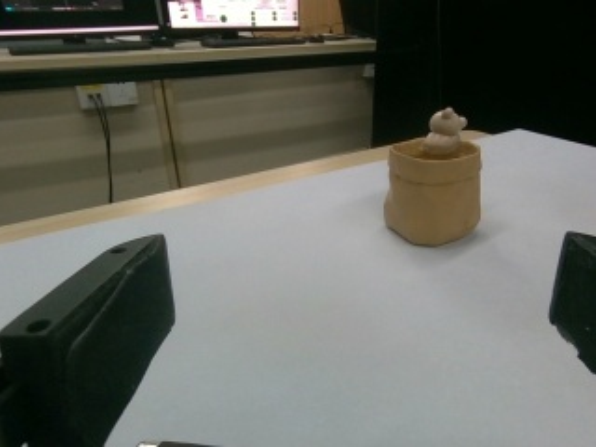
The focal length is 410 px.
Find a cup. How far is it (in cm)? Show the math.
Location: (433, 190)
Opposite edges: (390, 190), (479, 193)
Size in pixels = √((479 - 390)² + (193 - 190)²) = 89 px
Actual size ≈ 7.5 cm
Depth = focal length · actual size / size in pixels = 410 · 7.5 / 89 = 34.6 cm
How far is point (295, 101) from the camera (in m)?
1.66
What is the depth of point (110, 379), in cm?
6.8
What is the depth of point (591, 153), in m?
0.57
